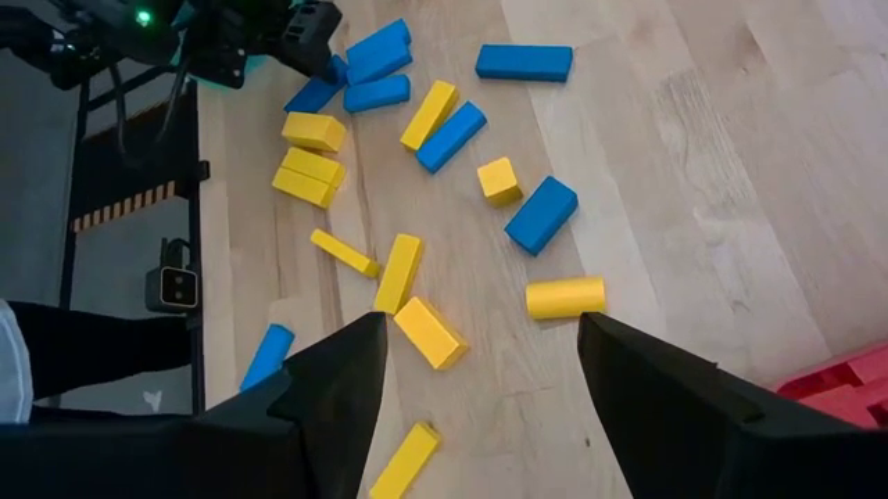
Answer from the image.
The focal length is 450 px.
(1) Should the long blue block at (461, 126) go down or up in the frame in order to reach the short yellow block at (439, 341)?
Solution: down
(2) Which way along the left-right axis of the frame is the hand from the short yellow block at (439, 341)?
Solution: right
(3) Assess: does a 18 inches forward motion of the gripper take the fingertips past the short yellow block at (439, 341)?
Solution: Yes
